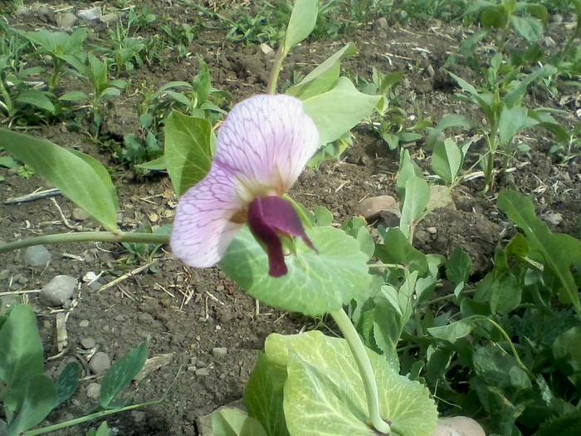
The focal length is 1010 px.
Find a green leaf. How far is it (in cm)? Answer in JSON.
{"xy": [304, 271], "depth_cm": 18.7}
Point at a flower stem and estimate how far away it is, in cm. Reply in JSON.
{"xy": [363, 369], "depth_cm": 20.5}
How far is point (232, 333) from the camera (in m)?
0.31
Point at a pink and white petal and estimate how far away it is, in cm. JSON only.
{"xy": [207, 219], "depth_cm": 17.1}
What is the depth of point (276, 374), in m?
0.25
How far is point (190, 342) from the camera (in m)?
0.30
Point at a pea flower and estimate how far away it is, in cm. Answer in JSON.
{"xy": [249, 184], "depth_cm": 17.5}
